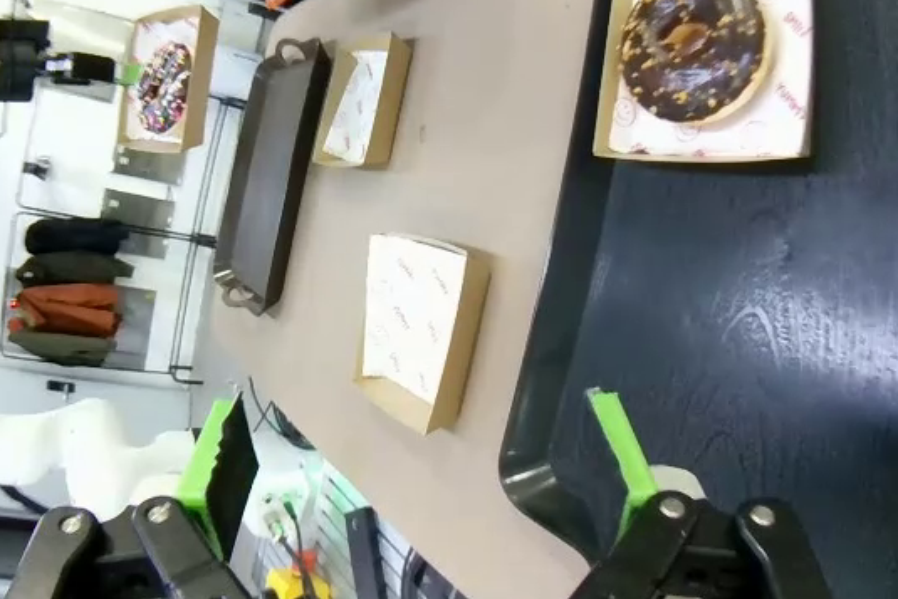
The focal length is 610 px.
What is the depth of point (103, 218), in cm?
360.9
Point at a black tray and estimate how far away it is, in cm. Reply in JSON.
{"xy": [752, 302], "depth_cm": 27.4}
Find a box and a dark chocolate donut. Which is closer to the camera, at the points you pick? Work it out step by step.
Box: at (396, 51), depth ≈ 60.3 cm
Dark chocolate donut: at (695, 34), depth ≈ 28.7 cm
Depths: 28.7 < 60.3
Answer: dark chocolate donut
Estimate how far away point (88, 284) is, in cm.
350.9
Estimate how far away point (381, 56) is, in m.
0.663
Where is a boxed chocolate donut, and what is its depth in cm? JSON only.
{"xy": [707, 71], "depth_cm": 28.1}
